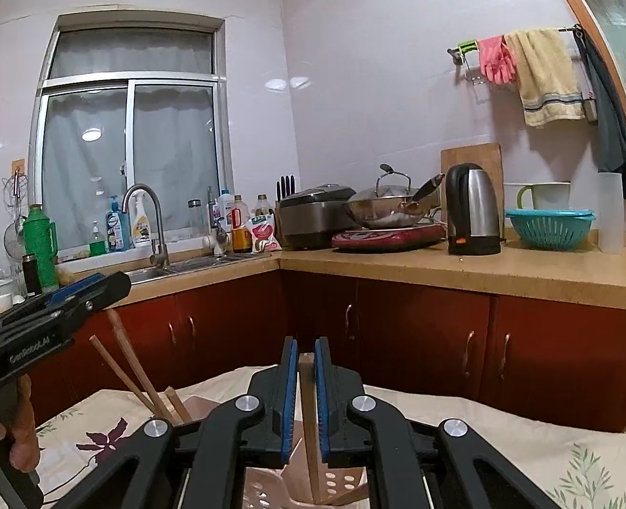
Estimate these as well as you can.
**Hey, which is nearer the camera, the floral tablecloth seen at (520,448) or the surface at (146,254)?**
It's the floral tablecloth seen at (520,448).

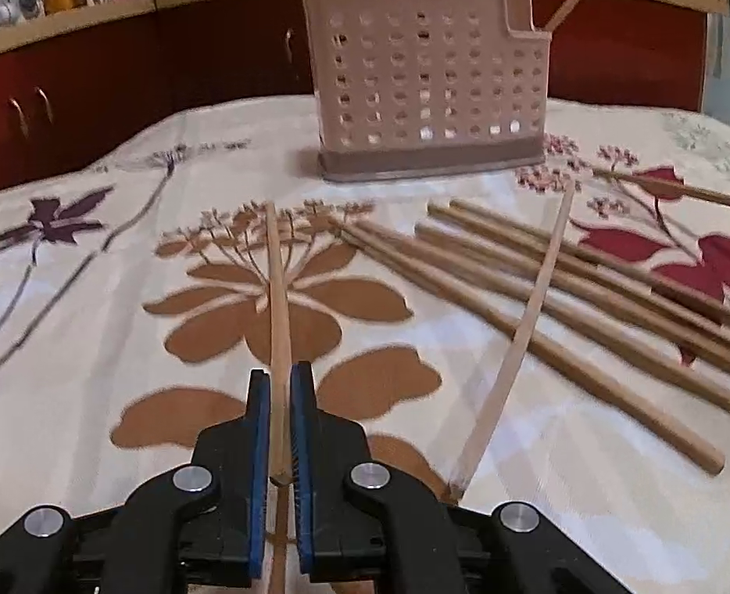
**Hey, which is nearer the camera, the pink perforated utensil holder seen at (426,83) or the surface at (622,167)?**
It's the pink perforated utensil holder seen at (426,83).

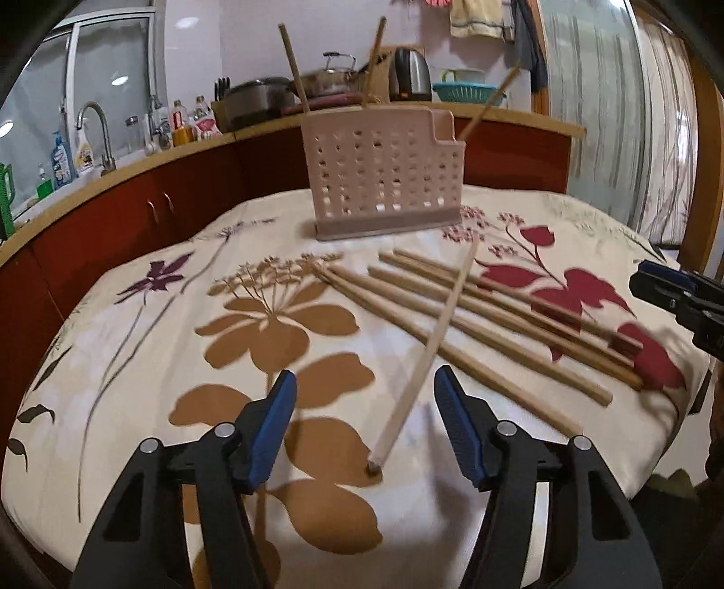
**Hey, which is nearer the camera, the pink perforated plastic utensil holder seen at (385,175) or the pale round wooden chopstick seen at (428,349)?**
It's the pale round wooden chopstick.

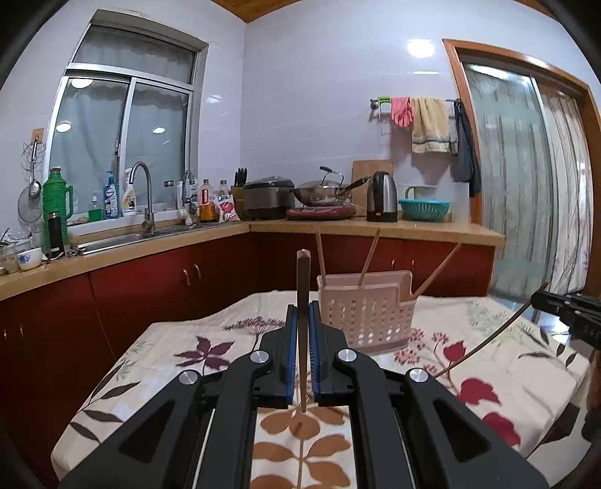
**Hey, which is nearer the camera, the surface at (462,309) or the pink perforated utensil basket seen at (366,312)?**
It's the pink perforated utensil basket seen at (366,312).

